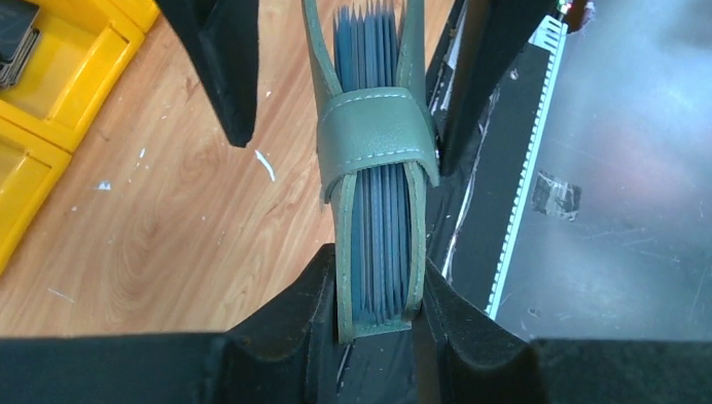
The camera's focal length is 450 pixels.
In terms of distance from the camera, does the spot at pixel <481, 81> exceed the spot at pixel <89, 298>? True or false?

false

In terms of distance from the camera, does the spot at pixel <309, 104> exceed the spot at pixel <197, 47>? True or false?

true

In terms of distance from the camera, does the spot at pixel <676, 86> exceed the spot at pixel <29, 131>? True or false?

true

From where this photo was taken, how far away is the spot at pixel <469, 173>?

18.1 inches

